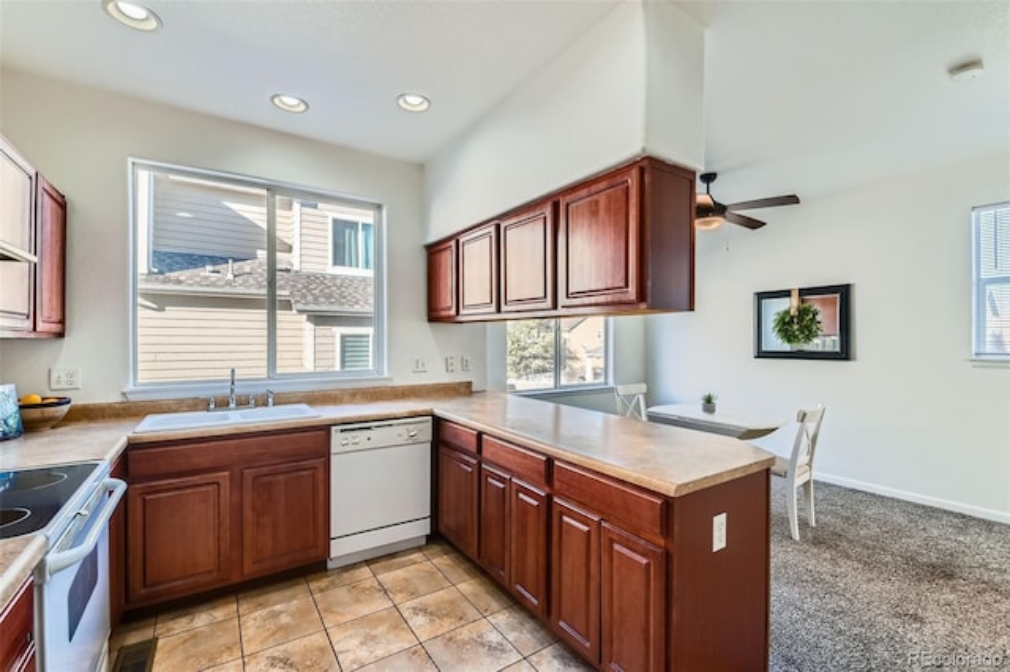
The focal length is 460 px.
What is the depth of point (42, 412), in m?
2.152
